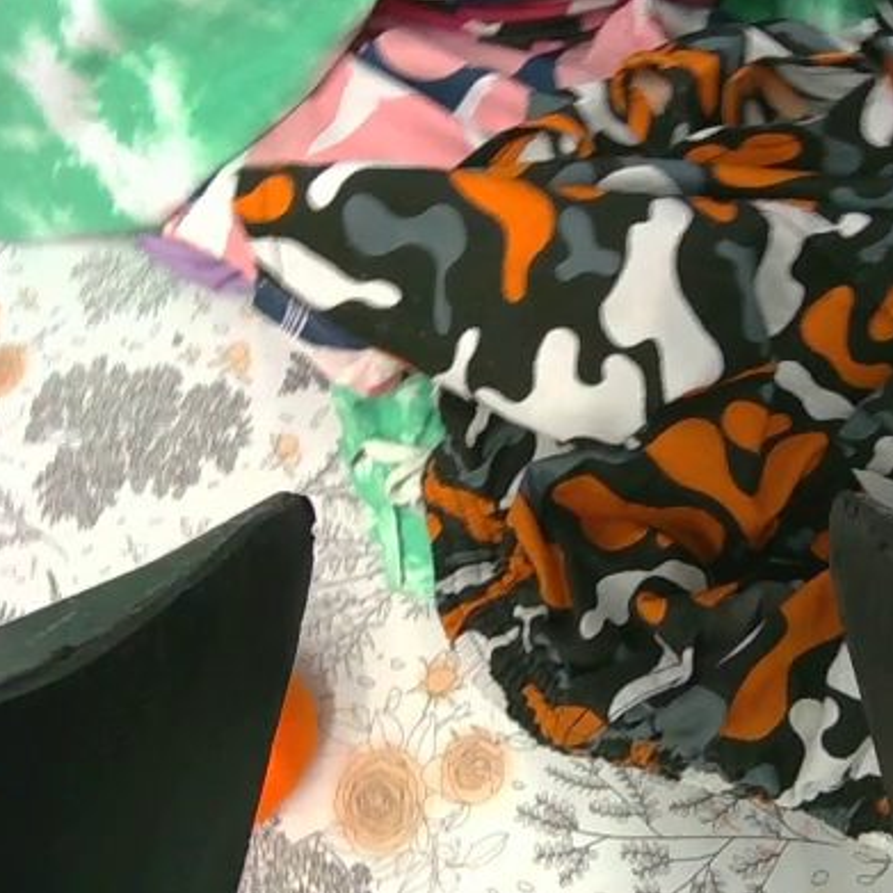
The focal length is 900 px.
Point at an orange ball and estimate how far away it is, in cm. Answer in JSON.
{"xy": [295, 738], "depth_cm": 35.4}
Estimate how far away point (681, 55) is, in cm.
27.0
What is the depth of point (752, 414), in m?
0.264
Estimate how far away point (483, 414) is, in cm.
31.2
